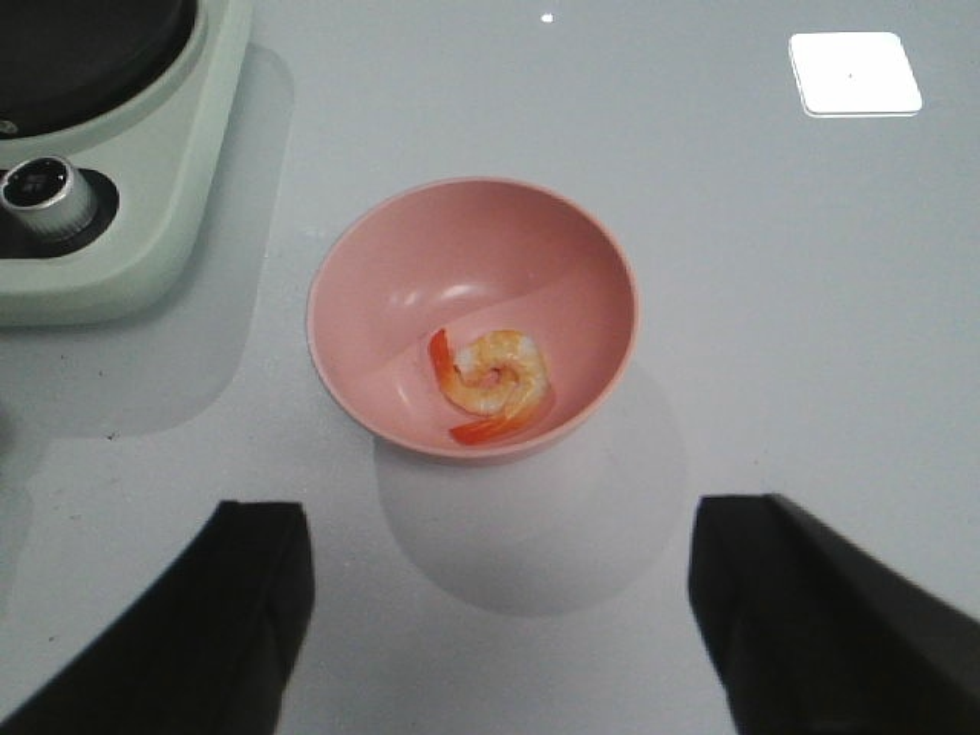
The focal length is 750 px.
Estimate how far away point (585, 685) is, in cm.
28.9
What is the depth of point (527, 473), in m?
0.333
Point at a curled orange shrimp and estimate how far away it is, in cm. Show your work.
Location: (495, 378)
Edges: (441, 391), (544, 363)
Size in pixels = sqrt((544 - 441)**2 + (391 - 363)**2) = 107 px
Actual size ~ 4.9 cm
Depth = focal length * actual size / size in pixels = 750 * 4.9 / 107 = 34.3 cm
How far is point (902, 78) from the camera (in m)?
0.447
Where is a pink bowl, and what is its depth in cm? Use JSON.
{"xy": [467, 256], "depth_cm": 35.9}
